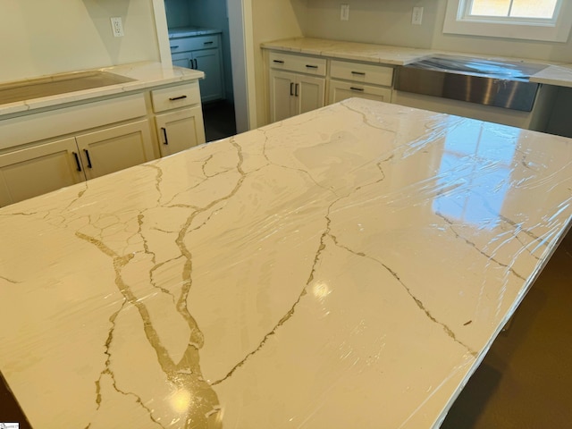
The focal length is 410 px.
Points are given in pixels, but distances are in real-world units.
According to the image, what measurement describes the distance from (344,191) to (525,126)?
1.89 meters

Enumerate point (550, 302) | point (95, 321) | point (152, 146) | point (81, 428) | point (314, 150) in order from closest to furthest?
point (81, 428) < point (95, 321) < point (314, 150) < point (550, 302) < point (152, 146)

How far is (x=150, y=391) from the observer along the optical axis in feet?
1.96

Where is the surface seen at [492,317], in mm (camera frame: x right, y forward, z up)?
(362, 720, -181)

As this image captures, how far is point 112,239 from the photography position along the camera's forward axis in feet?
3.03

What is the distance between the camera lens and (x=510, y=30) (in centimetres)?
285

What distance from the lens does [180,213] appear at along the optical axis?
40.4 inches

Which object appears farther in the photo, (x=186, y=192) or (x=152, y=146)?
(x=152, y=146)

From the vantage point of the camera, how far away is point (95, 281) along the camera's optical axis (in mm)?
800

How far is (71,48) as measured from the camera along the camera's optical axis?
98.3 inches

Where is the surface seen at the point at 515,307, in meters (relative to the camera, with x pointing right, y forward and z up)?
(0.42, 0.75, -0.17)

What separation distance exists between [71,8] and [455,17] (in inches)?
103

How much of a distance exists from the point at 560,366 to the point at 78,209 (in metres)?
1.91

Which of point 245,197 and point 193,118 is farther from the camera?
point 193,118

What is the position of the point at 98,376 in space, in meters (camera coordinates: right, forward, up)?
(-0.28, 0.62, -0.24)

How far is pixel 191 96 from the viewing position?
2529 millimetres

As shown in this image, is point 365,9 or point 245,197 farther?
point 365,9

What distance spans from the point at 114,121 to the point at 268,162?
4.34 feet

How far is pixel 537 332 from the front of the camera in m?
1.87

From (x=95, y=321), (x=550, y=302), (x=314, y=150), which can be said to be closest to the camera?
(x=95, y=321)

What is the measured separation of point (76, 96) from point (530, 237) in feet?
6.67

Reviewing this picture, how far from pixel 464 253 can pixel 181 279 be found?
0.60 meters

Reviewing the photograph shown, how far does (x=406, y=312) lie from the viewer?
732mm
